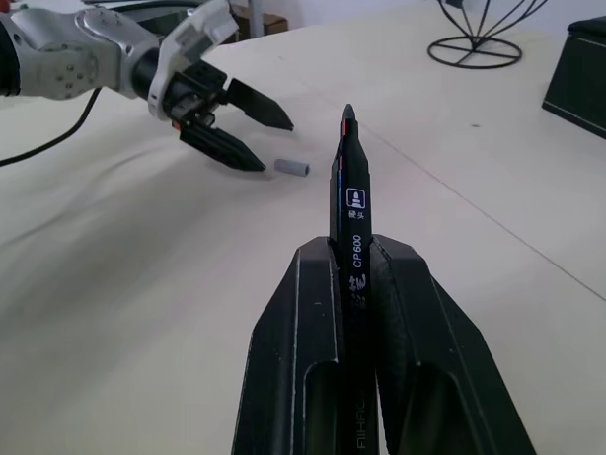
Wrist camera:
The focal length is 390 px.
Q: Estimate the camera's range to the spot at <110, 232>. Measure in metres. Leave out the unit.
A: 0.304
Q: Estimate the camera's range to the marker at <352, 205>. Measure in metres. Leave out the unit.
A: 0.096
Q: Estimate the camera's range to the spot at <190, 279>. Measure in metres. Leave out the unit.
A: 0.264
